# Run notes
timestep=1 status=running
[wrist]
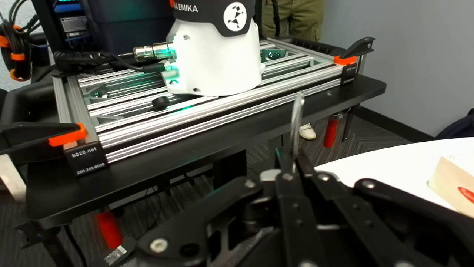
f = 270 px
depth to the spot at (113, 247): 42.6 centimetres
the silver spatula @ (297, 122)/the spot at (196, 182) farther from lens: the spot at (196, 182)
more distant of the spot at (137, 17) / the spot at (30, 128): the spot at (137, 17)
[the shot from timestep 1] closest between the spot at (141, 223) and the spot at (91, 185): the spot at (91, 185)
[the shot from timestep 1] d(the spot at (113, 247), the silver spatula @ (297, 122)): 39.0 centimetres
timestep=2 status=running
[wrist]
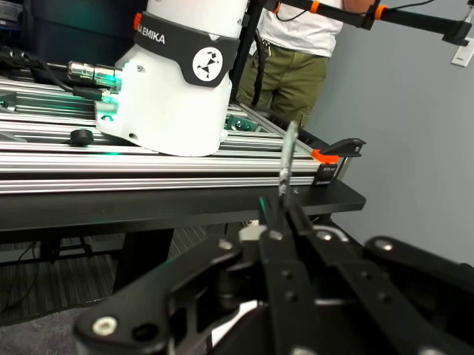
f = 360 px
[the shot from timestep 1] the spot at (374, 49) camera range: 179.7 centimetres
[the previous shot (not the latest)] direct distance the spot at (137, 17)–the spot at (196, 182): 108.3 centimetres
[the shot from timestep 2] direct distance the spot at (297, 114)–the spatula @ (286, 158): 159.4 centimetres
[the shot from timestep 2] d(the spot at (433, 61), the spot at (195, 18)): 166.2 centimetres
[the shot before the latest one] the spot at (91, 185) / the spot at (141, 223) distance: 106.0 centimetres
